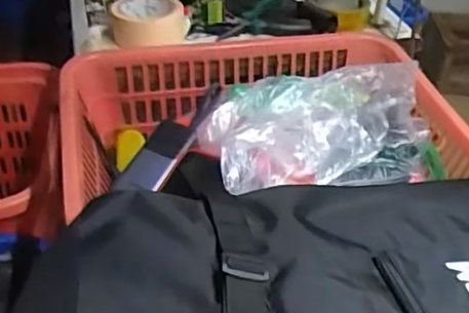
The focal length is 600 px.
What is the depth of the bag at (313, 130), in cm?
77.2
